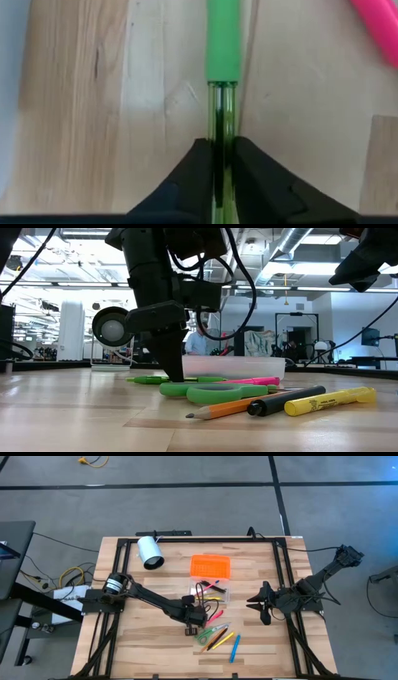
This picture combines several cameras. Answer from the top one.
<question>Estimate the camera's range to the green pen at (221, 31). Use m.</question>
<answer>~0.090 metres</answer>
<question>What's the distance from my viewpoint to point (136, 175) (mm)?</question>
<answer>~105 millimetres</answer>
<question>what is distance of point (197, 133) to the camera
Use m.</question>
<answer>~0.101 metres</answer>
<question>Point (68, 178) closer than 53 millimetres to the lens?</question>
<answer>no</answer>
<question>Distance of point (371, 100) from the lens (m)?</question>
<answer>~0.093 metres</answer>
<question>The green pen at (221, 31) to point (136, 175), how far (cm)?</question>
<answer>~5.4 centimetres</answer>
